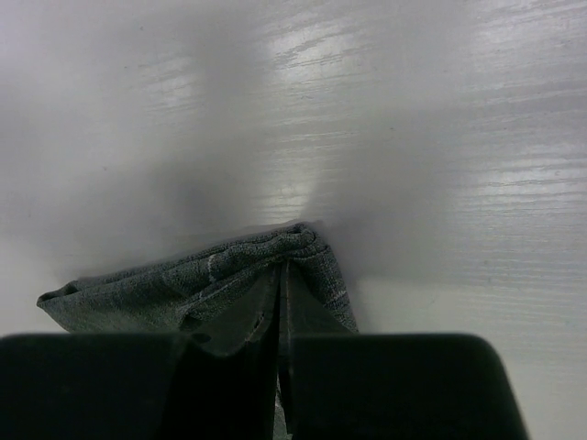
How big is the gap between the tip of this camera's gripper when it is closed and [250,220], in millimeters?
24

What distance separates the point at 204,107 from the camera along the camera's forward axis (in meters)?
0.14

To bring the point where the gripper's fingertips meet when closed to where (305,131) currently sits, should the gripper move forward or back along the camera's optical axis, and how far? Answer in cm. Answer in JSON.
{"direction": "back", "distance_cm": 2.1}

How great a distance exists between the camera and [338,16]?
10.8 cm

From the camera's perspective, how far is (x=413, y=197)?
5.04 inches

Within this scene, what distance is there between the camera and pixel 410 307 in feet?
0.49

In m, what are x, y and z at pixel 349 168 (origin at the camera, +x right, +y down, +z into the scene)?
(0.019, -0.019, 0.129)

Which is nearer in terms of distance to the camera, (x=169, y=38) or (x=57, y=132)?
(x=169, y=38)

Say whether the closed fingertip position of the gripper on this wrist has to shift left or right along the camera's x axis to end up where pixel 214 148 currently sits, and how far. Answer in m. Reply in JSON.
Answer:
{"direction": "left", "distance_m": 0.027}

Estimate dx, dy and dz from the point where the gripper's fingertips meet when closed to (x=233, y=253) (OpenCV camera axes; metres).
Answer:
(-0.021, -0.006, 0.005)

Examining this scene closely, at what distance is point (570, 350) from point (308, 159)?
124mm

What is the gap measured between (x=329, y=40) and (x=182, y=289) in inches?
4.93

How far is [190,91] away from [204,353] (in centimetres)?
11.6

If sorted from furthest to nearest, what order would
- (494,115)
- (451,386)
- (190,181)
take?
1. (190,181)
2. (494,115)
3. (451,386)

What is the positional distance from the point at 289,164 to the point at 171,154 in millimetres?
51

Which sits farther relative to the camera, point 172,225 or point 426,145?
point 172,225

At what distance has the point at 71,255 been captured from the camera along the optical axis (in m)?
0.20

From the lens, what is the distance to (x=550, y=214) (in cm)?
11.7

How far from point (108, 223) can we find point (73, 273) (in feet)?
0.17

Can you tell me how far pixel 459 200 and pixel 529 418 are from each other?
0.366 ft

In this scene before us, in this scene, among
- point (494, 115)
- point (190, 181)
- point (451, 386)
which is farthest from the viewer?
point (190, 181)

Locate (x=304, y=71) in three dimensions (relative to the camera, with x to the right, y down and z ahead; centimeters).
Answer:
(0.3, -5.0, 11.8)

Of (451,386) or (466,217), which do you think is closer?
(451,386)

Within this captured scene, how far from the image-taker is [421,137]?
0.12 metres

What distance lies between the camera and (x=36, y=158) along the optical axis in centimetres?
17.2

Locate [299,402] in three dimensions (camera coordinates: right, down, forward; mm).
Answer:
(0, 15, 30)

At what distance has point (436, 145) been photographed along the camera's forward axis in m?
0.12
